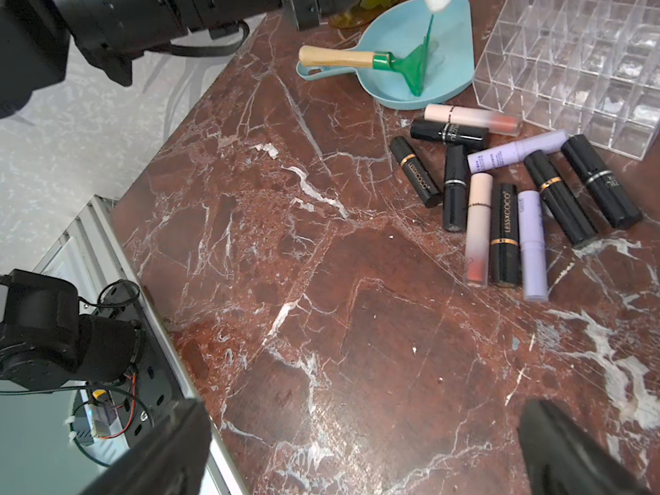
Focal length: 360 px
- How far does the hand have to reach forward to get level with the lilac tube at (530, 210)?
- 19.5 cm
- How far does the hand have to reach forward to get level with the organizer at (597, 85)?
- 25.2 cm
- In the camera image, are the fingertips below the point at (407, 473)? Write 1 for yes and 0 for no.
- 0
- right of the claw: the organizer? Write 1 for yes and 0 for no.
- 1
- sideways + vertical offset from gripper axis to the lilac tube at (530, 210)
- right 13.1 cm / down 4.2 cm
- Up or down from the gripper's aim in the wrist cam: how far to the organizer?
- up 3.8 cm
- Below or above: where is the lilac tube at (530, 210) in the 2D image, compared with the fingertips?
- above
